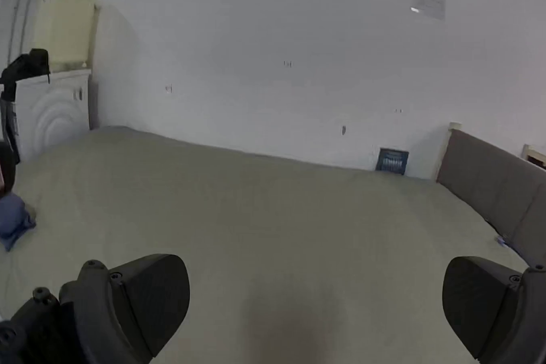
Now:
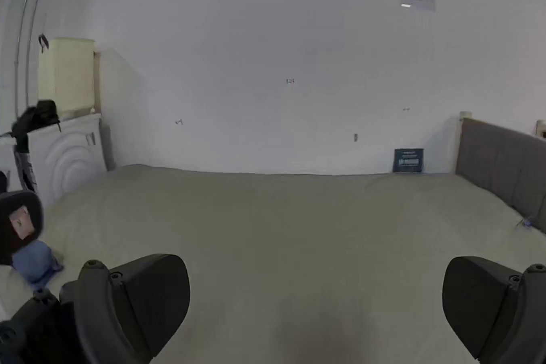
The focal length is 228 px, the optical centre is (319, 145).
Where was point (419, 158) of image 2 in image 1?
[403, 160]
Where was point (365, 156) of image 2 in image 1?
[350, 150]
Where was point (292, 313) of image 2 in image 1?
[260, 298]
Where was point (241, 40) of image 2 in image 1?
[245, 14]
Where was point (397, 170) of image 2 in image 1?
[379, 169]
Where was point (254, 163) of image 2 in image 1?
[238, 140]
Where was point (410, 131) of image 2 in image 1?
[398, 134]
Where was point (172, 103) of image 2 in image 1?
[165, 68]
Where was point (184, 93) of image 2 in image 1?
[179, 60]
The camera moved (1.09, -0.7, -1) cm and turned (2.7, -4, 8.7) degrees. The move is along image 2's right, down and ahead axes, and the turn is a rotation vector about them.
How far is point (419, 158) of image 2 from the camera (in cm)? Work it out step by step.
In image 1: (403, 160)
Lens distortion: too large to triangulate
Estimated depth ~ 120.2 cm
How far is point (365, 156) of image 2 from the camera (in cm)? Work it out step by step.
In image 1: (350, 150)
Lens distortion: small
Without the rotation = (350, 150) rotated by (-2.7, 4, -8.7) degrees = (368, 155)
Parallax in x = 368 - 365 = 3 px, too small to triangulate
Estimated depth ~ 119.2 cm
